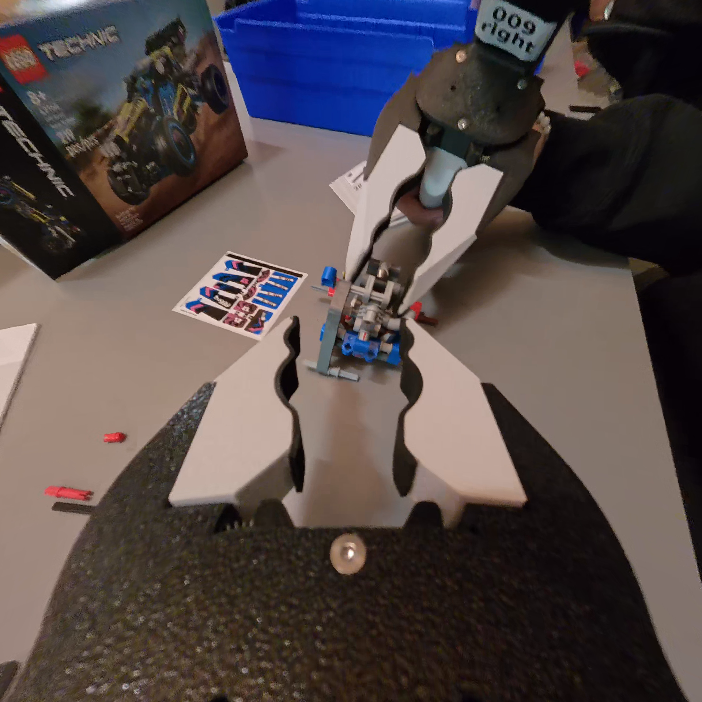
[request] In this picture, how far from the camera is the blue bin near 342,68? No need to be exact.
[reply] Looks like 36 cm.
[request] Measure how far the blue bin near 342,68 and the sticker sheet near 239,292 are from each other. No need to be exact.
[reply] Looks like 32 cm.
[request] Judging from the image, how far is the assembly near 361,330 from the surface at 332,325? No need to be exact.
[reply] Roughly 2 cm.
[request] which one closer to camera, the surface at 685,377 or the assembly near 361,330?
[reply] the assembly near 361,330
